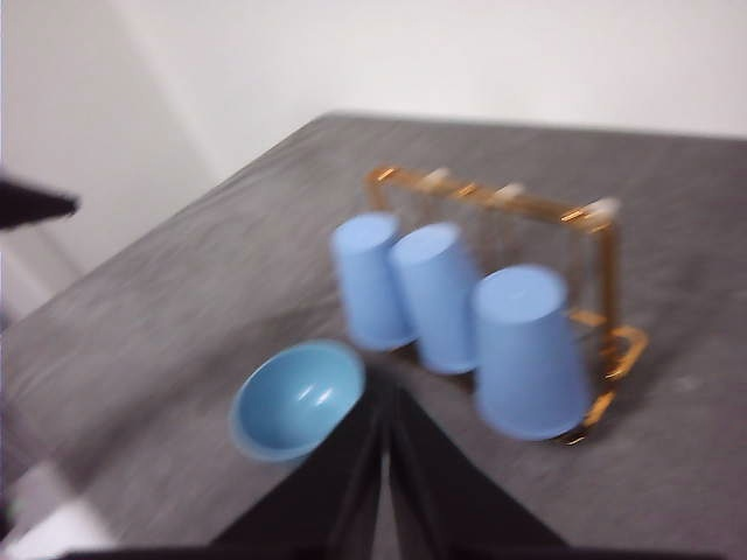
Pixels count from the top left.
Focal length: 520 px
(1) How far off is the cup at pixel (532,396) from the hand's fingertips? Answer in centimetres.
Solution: The cup at pixel (532,396) is 26.6 cm away.
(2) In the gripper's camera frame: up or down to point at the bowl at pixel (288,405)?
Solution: Nudge it down.
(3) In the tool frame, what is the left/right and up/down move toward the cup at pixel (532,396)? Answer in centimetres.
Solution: Shift 10.3 cm right and 13.5 cm down.
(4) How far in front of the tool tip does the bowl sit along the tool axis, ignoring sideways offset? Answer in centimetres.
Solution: That'd be 32.5 cm.
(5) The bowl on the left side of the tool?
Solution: Yes.
